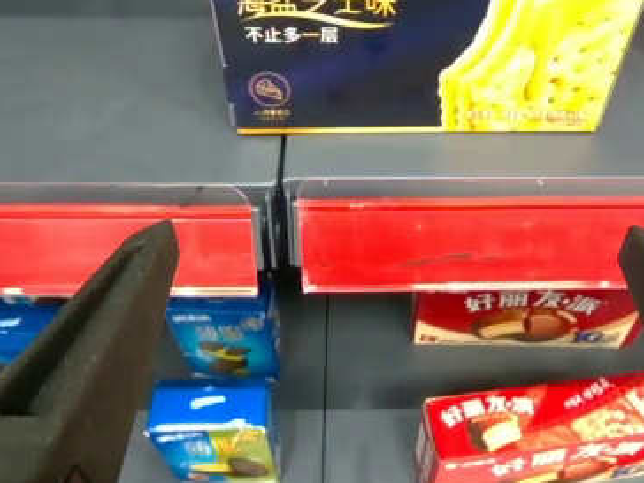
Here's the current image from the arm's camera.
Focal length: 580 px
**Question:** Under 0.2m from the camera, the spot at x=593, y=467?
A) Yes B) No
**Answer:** B) No

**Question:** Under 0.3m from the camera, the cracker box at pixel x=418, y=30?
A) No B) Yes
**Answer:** B) Yes

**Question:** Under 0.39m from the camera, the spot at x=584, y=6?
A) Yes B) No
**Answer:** A) Yes

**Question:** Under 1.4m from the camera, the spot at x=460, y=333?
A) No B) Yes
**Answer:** B) Yes

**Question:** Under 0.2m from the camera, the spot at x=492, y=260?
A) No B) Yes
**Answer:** A) No

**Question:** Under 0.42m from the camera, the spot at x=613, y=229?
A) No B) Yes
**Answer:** B) Yes

